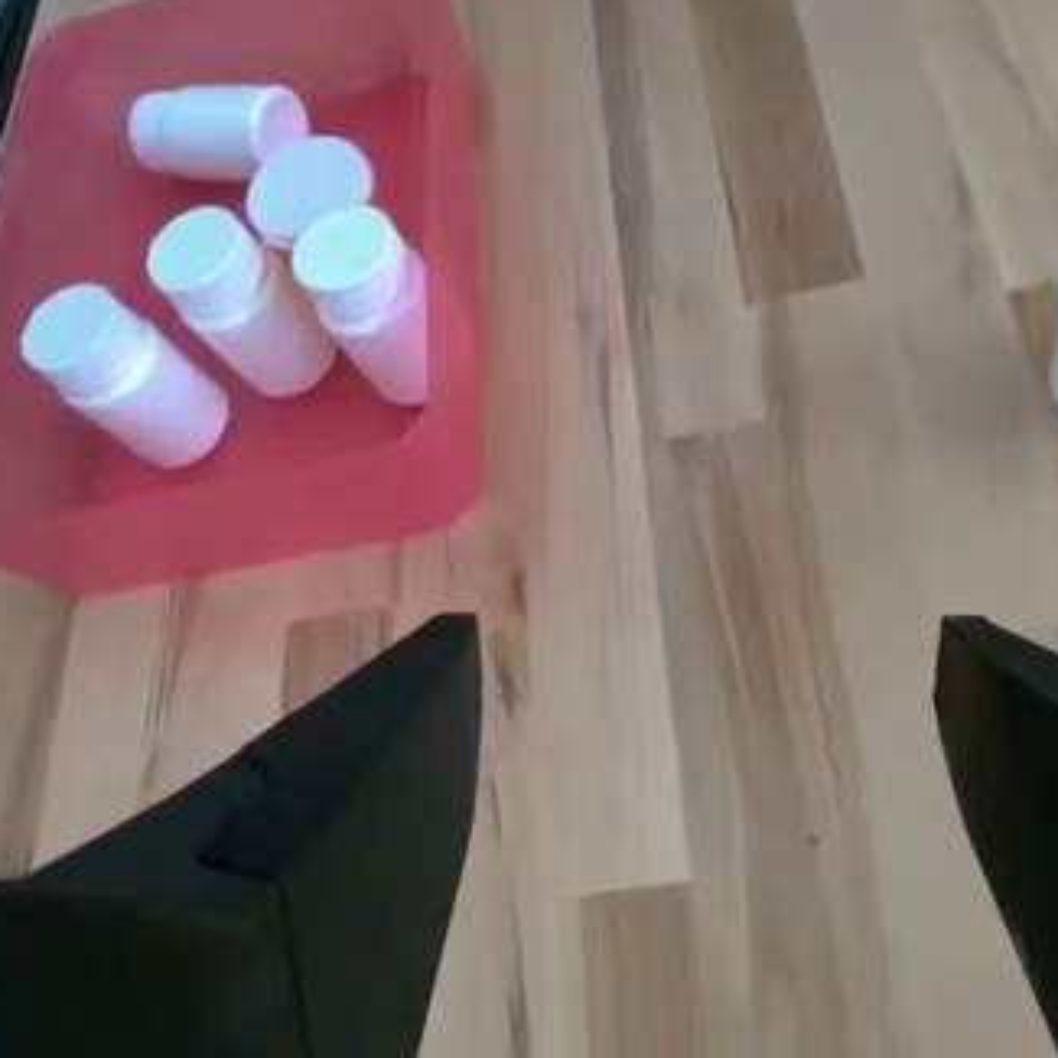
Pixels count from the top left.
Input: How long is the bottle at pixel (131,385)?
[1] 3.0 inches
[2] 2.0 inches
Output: 1
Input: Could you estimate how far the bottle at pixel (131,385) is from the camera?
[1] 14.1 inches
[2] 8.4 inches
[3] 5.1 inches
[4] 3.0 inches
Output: 1
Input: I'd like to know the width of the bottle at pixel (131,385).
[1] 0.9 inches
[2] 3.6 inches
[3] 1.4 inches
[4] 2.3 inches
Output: 3
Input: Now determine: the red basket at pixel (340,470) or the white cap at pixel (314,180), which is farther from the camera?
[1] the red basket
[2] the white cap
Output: 2
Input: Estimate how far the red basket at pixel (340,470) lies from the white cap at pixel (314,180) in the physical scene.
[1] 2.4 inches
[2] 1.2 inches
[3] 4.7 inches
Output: 3
